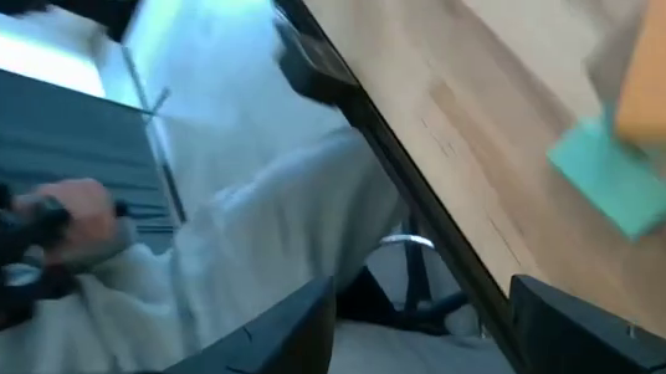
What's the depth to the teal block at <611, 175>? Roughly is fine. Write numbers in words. eight inches
